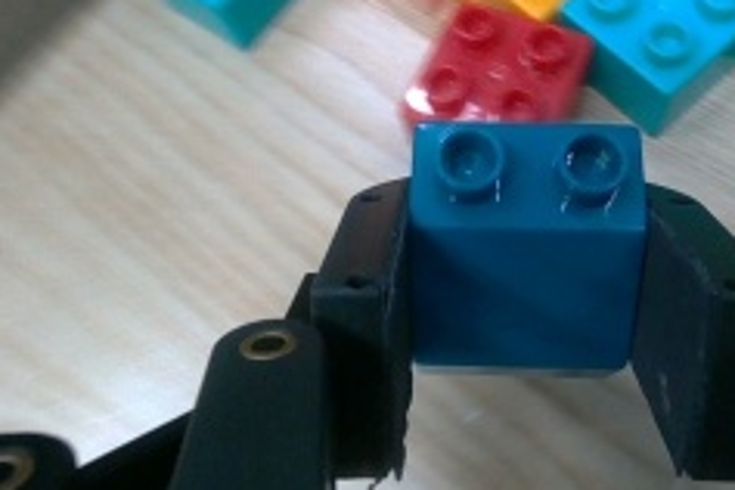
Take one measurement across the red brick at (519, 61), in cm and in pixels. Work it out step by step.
Actual span ~ 3.5 cm
Endpoints: (423, 67), (590, 57)
Apparent span = sqrt((590 - 423)**2 + (67 - 57)**2) = 167 px
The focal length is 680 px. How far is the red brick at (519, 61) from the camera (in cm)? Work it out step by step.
Depth = focal length * actual span / apparent span = 680 * 3.5 / 167 = 14.3 cm
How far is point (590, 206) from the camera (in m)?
0.086
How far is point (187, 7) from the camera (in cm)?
17.4
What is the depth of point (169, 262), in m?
0.156
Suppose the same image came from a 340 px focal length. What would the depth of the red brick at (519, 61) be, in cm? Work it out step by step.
Depth = focal length * actual span / apparent span = 340 * 3.5 / 167 = 7.1 cm
